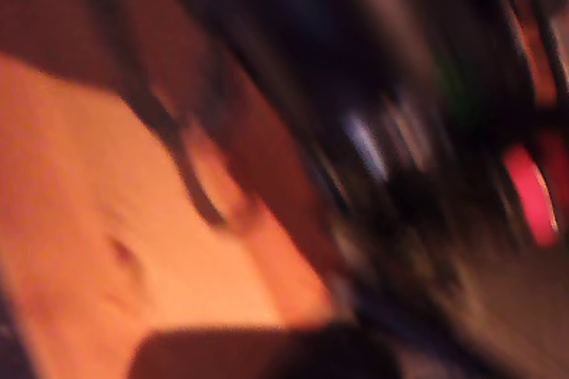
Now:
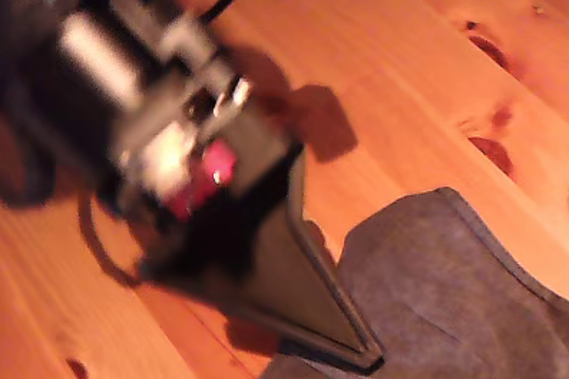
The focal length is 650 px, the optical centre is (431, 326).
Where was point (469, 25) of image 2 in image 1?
out of view
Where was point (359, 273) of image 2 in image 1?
hidden
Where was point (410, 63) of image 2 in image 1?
out of view
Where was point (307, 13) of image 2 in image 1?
out of view
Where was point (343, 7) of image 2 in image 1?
out of view
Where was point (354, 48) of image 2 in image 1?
out of view
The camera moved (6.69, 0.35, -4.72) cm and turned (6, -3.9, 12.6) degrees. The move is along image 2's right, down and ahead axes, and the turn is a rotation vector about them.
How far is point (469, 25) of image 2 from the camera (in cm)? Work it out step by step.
In image 1: out of view, so can't triangulate
Depth by eye ≈ 39.7 cm
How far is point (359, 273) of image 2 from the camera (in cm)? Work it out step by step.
In image 1: hidden, so can't triangulate
Depth by eye ≈ 31.4 cm
